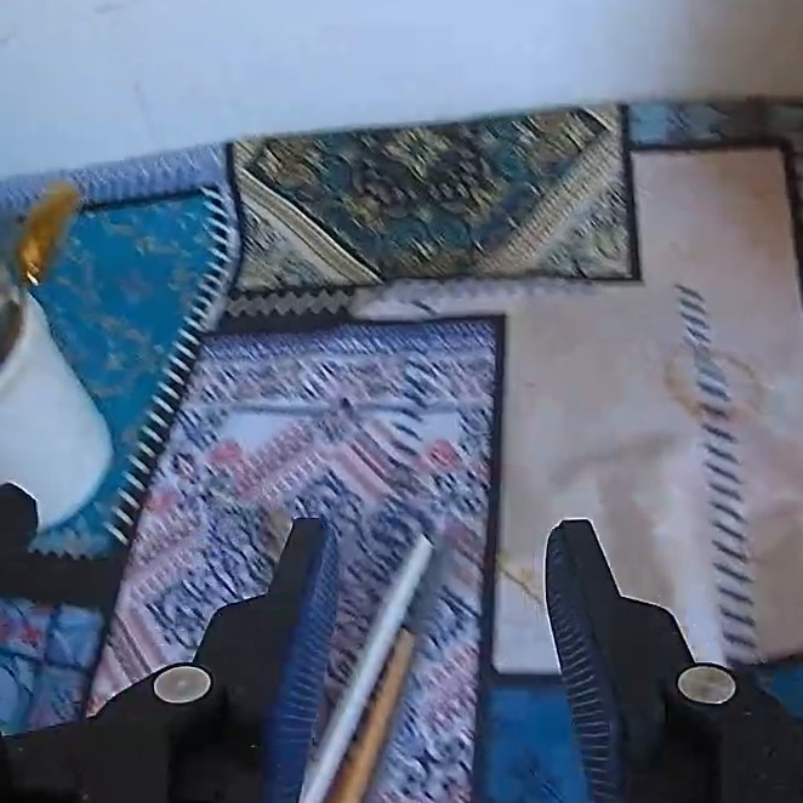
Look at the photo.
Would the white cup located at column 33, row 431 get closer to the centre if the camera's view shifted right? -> no
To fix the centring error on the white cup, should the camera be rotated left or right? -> left
